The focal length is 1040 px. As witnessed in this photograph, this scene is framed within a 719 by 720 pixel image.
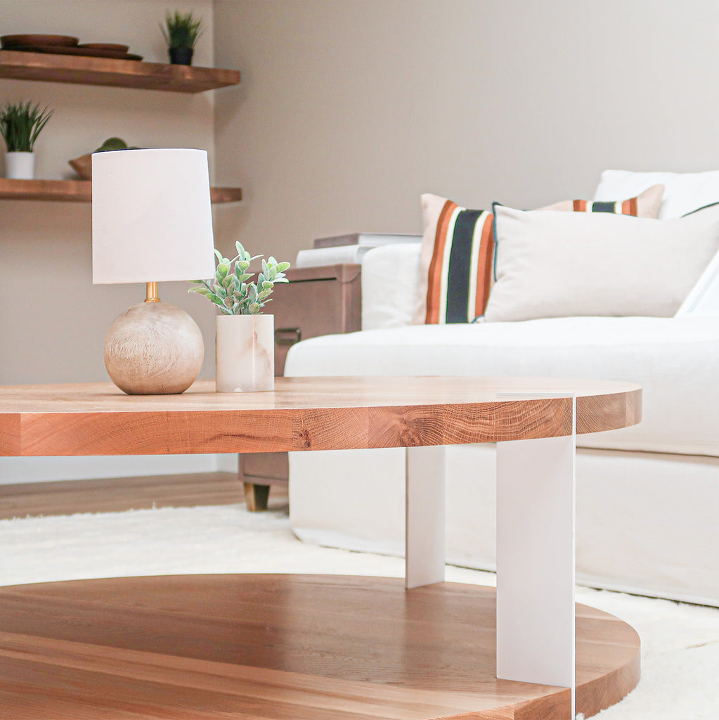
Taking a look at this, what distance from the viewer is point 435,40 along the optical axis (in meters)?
3.44

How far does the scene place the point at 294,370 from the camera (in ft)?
8.13

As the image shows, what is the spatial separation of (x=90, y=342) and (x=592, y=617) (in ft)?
10.7

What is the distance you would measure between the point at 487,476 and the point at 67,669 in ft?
3.45

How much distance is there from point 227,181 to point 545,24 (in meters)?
1.91

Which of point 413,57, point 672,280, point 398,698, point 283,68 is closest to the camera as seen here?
point 398,698

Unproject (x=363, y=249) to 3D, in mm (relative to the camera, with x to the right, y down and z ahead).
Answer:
(12, -315, 2959)

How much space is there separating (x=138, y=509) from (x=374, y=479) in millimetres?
1067

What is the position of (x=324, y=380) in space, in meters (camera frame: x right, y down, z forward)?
(-0.05, 0.03, 1.57)

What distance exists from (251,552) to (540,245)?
3.15ft

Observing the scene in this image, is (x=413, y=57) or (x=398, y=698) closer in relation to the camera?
(x=398, y=698)

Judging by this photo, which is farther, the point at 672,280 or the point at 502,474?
the point at 672,280

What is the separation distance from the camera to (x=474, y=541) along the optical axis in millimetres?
2062

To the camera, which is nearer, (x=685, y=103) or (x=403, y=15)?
(x=685, y=103)

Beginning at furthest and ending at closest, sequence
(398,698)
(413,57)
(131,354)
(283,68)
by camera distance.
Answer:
1. (283,68)
2. (413,57)
3. (131,354)
4. (398,698)

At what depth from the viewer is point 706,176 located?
244 cm

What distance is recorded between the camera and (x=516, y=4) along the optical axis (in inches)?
124

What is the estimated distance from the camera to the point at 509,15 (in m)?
3.18

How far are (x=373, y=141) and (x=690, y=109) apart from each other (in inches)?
52.3

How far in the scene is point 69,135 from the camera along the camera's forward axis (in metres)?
4.32

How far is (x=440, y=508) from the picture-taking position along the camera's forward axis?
168cm

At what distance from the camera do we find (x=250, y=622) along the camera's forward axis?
1389 mm

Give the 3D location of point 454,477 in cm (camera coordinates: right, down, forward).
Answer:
(19, 24, 210)
